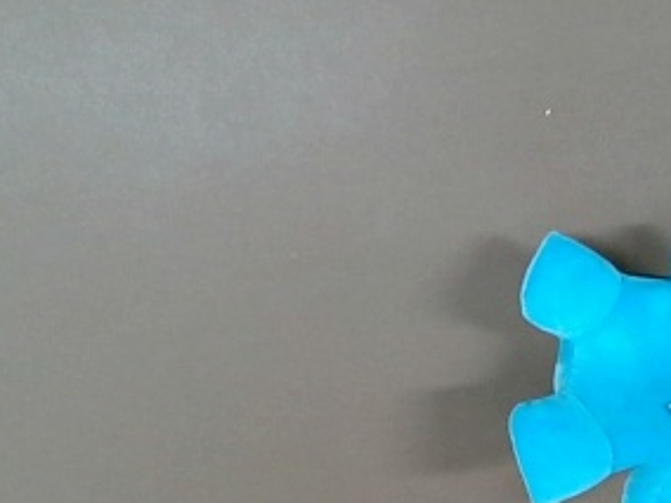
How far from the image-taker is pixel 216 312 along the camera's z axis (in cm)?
57.5

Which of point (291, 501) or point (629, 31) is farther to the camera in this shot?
point (291, 501)

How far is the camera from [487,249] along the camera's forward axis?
0.547 metres

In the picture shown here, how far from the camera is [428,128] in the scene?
0.544m

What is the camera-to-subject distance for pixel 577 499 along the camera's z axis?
1.850 ft

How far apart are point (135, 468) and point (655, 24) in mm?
420

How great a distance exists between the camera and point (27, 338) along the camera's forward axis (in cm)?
59.3

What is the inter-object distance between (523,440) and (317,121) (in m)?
0.221

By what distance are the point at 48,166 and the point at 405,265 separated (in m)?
0.224

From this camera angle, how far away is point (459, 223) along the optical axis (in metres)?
0.548

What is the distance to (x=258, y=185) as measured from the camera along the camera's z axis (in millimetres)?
562

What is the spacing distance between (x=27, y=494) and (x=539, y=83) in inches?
16.36

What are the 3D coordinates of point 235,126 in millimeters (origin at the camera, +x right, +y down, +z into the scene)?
(-58, -74, 558)

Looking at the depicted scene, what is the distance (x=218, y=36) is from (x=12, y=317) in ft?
0.712

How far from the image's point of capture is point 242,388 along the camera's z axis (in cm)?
57.9

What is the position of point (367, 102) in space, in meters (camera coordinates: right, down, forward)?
(0.020, -0.087, 0.547)

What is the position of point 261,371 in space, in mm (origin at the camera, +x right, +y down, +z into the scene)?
(-45, 76, 577)

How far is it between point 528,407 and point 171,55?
0.292m

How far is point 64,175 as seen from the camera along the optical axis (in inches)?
22.72

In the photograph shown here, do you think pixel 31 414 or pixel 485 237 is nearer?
pixel 485 237
